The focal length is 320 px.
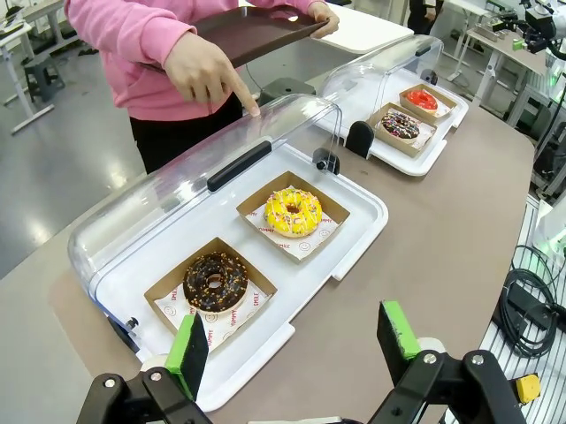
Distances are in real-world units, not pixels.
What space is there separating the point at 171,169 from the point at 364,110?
43.9 cm

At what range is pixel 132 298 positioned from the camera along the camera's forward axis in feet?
1.443

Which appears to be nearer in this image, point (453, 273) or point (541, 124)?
point (453, 273)

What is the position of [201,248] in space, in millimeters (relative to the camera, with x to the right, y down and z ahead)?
(-122, 49, 469)

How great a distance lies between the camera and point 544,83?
5.503ft

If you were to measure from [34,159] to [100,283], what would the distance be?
2.469 meters

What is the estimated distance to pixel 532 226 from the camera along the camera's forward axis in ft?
2.498

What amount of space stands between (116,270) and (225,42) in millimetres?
475

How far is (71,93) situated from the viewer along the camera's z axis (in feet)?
8.253

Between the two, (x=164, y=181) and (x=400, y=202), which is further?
(x=400, y=202)

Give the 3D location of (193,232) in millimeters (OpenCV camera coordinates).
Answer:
(-148, 28, 519)

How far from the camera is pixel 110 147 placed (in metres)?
2.025

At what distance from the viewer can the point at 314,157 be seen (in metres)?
0.586

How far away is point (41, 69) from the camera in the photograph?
227.1cm

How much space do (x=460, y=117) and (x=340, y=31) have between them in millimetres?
699

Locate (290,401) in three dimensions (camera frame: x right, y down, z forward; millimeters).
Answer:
(11, 243, 371)

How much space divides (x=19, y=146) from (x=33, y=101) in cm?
81.2

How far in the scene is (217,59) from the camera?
1.217 ft

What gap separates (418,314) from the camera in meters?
0.452

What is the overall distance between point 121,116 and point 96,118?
0.240 metres

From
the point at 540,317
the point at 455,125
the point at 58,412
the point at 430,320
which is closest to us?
the point at 430,320

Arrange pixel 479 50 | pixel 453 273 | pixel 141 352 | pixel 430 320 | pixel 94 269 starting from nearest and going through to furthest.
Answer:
pixel 94 269
pixel 141 352
pixel 430 320
pixel 453 273
pixel 479 50

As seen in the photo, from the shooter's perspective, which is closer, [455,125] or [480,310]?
[480,310]
